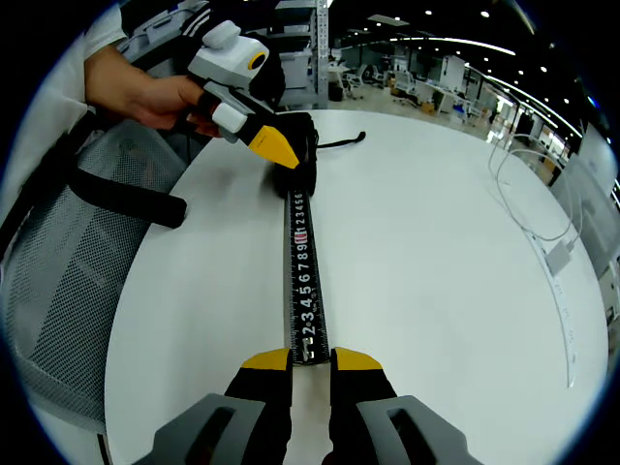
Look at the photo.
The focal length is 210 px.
<question>depth from camera for point column 381, row 185
In cm, please. Answer in JSON.</question>
<answer>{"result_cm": 24.3}</answer>
<question>Calculate the distance from point column 413, row 125 to the blade located at column 301, row 281. In cm, please. Answer in JSON.</question>
<answer>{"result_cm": 51.4}</answer>
<question>With the blade located at column 301, row 281 as zero, what's the depth of point column 194, row 256, in cm? Answer in JSON.</question>
<answer>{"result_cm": 3.9}</answer>
<question>Given 60 cm, is point column 413, row 125 nearer the camera than that? Answer in JSON.</question>
<answer>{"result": true}</answer>
<question>Guess how far point column 410, row 347 is from the lens. In cm, please. Answer in JSON.</question>
<answer>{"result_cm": 13.0}</answer>
<question>Of point column 219, row 271 and point column 308, row 314, which lies nearer to the camera? Answer in JSON.</question>
<answer>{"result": "point column 308, row 314"}</answer>
<question>Depth of point column 238, row 242 from the viewer, in cm? Answer in JSON.</question>
<answer>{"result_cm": 19.1}</answer>
